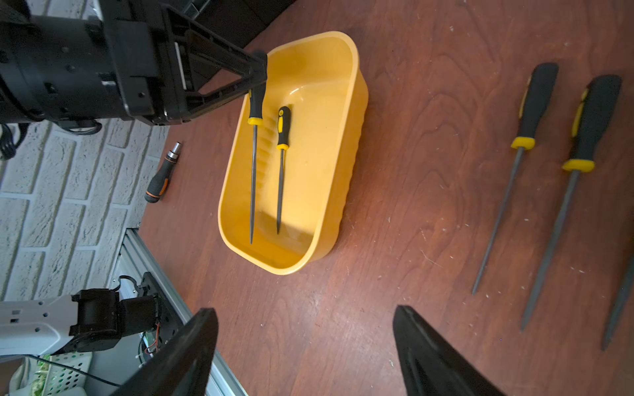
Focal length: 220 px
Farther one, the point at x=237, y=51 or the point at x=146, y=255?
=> the point at x=146, y=255
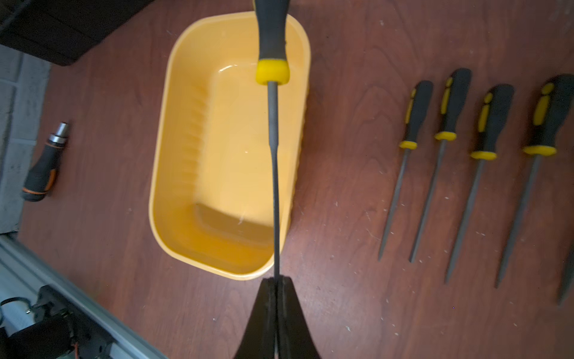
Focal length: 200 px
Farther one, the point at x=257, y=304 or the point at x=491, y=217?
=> the point at x=491, y=217
